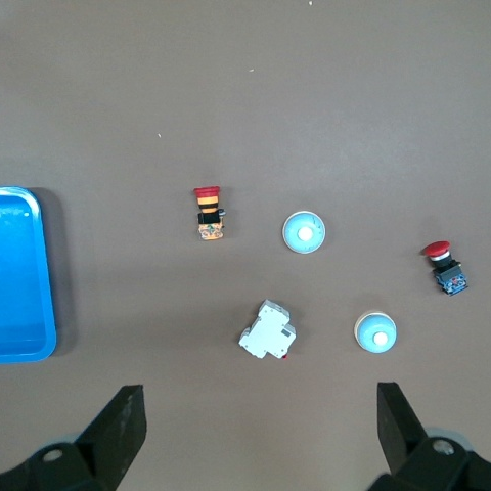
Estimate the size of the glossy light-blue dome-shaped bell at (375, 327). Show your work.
Real span ~ 6.2 cm
Edges: (375, 311), (375, 352)
Span in pixels = 352 - 311 = 41 px
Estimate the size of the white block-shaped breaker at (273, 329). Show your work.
Real span ~ 8.3 cm
Edges: (256, 356), (286, 311)
Span in pixels = sqrt((286 - 256)**2 + (356 - 311)**2) = 54 px
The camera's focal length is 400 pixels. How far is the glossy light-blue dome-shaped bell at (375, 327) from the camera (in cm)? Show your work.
Distance = focal length * real span / span in pixels = 400 * 6.2 / 41 = 60.5 cm
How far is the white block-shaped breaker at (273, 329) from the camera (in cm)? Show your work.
Distance = focal length * real span / span in pixels = 400 * 8.3 / 54 = 61.5 cm
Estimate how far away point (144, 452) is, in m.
0.65
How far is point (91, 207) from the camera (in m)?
0.60
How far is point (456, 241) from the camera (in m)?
0.62
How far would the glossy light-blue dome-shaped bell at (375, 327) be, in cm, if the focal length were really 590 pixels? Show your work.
Distance = focal length * real span / span in pixels = 590 * 6.2 / 41 = 89.2 cm
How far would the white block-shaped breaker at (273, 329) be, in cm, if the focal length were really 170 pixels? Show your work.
Distance = focal length * real span / span in pixels = 170 * 8.3 / 54 = 26.1 cm
